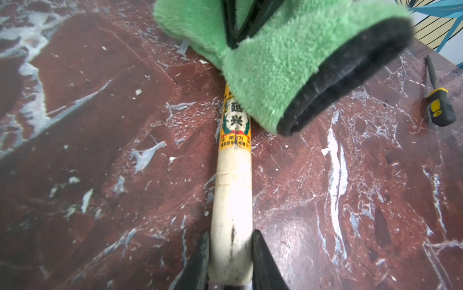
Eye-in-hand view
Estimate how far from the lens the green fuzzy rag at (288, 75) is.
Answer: 85 millimetres
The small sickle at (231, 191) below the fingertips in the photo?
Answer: no
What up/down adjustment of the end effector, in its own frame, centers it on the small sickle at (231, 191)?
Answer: 24 millimetres up
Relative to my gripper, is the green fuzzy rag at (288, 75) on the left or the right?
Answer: right
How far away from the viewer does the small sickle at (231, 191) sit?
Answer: 92 millimetres
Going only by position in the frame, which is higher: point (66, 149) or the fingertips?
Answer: point (66, 149)
